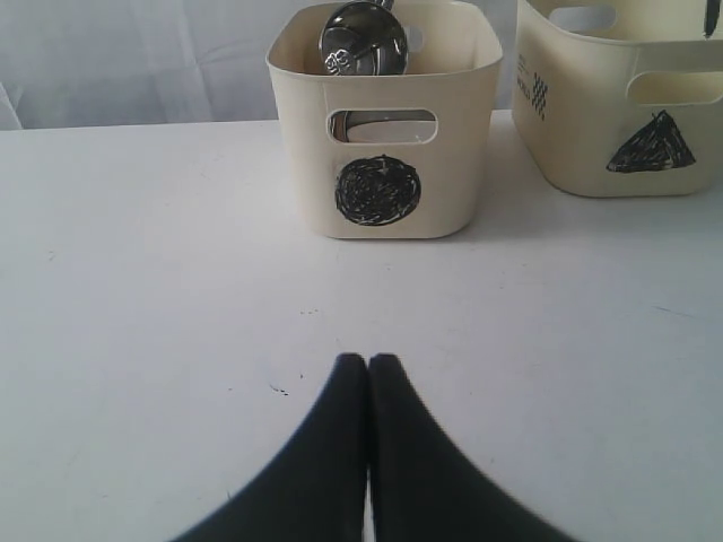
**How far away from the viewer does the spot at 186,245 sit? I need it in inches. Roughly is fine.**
approx. 19 inches

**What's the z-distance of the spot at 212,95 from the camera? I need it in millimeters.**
approx. 758 millimeters

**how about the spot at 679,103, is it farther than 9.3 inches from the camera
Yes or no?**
yes

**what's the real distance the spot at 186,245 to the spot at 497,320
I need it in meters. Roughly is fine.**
approx. 0.27 meters

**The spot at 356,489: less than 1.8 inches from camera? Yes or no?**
no

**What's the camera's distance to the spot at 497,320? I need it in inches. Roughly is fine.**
approx. 15 inches

